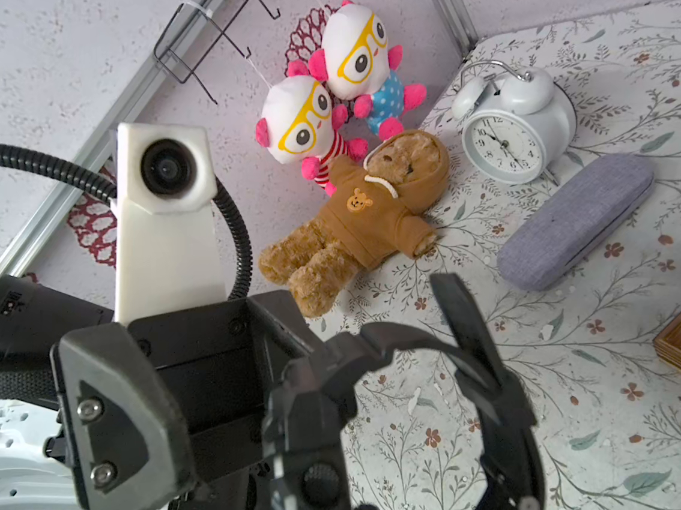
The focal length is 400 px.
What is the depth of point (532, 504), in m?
0.103
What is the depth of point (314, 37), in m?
0.637
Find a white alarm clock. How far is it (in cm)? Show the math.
Position in the image: (515, 114)
Opposite edges: (452, 112), (573, 135)
Apparent span = sqrt((573 - 452)^2 + (135 - 112)^2) = 123 px
Physical span: about 13.0 cm
Depth = focal length * physical span / apparent span = 400 * 13.0 / 123 = 42.3 cm
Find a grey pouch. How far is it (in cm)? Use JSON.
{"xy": [603, 194], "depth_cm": 38.7}
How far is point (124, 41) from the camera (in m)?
0.530
